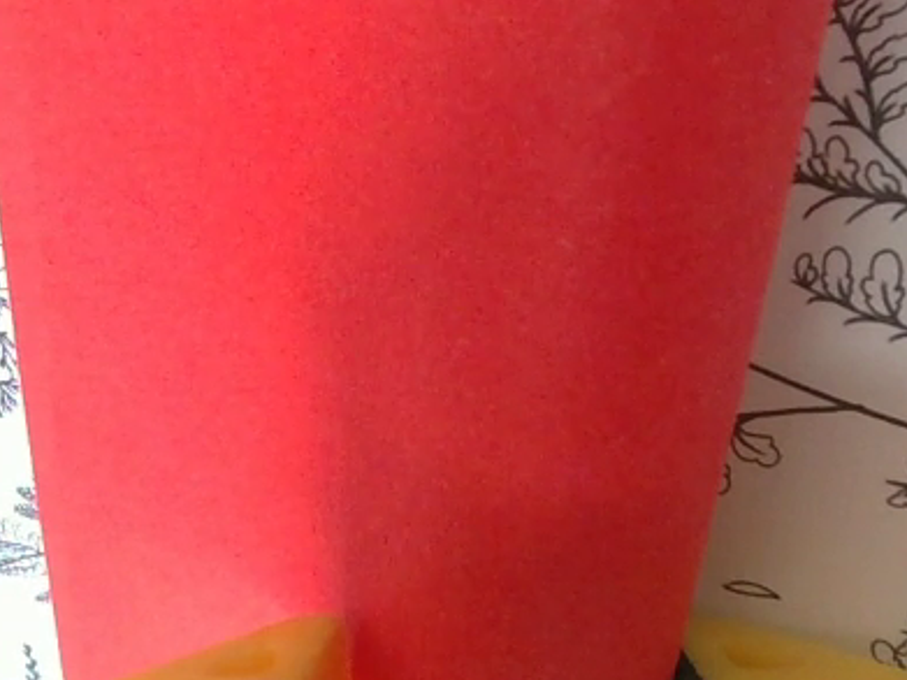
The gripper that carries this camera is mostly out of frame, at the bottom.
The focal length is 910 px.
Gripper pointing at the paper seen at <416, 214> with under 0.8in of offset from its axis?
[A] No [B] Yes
[A]
